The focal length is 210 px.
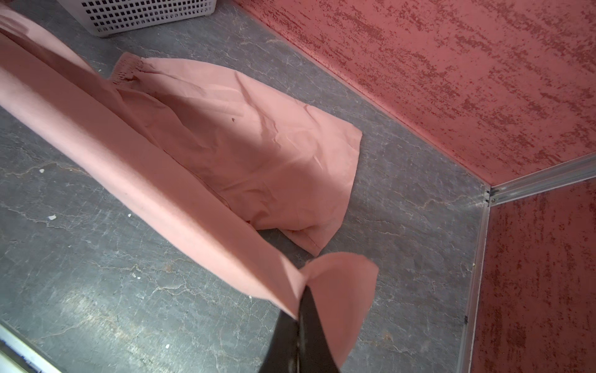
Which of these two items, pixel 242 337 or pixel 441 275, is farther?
pixel 441 275

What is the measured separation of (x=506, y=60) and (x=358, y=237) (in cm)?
42.1

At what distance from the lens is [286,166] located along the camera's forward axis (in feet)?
1.416

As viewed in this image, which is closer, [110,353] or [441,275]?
[110,353]

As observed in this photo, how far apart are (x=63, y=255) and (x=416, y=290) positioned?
599 mm

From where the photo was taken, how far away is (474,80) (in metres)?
0.440

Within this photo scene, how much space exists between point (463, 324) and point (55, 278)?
693mm

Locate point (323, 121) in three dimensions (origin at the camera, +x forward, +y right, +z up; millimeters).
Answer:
(487, 67, 130)

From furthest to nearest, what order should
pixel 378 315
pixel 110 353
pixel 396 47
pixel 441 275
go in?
pixel 396 47 → pixel 441 275 → pixel 378 315 → pixel 110 353

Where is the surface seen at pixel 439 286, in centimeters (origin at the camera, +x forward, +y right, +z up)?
(42.7, 29.6, -20.1)

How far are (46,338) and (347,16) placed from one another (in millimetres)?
740

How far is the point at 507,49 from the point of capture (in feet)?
1.255

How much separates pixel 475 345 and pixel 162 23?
0.974 metres

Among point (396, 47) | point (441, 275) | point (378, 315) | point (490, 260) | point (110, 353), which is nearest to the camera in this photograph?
point (110, 353)

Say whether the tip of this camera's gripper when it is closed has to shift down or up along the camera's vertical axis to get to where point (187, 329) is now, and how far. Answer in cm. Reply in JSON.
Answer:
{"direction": "down", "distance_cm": 15.6}

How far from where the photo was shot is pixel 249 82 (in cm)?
46.9

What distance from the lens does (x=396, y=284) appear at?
40.9cm

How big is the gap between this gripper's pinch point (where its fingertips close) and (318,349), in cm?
3.4

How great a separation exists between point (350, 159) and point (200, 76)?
365mm

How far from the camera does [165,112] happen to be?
15.54 inches

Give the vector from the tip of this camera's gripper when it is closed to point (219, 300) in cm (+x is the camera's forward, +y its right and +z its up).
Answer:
(23.9, -11.8, -12.7)

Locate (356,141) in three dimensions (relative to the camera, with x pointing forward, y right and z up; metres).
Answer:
(0.503, 0.150, 0.089)

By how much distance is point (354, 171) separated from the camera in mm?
472

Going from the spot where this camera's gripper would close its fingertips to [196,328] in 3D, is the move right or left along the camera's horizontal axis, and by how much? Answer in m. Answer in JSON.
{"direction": "left", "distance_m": 0.146}

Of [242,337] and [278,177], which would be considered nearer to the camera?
[242,337]

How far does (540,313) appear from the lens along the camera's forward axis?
382mm

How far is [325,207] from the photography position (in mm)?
424
